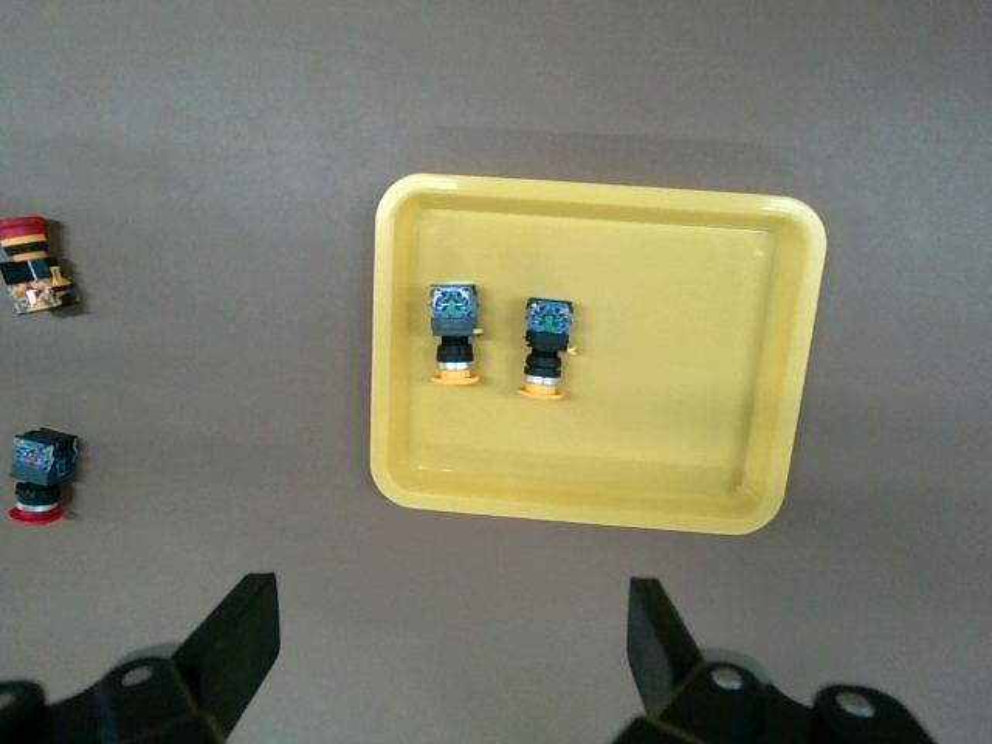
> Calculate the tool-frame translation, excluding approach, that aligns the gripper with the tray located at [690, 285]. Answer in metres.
Go 0.164 metres right and 0.093 metres up.
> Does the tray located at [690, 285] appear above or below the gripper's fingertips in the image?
In the image, the tray located at [690, 285] is above the gripper's fingertips.
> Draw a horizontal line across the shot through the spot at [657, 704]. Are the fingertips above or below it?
The fingertips appear above the spot at [657, 704] in the shot.
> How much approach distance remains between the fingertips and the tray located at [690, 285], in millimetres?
Approximately 320 millimetres.
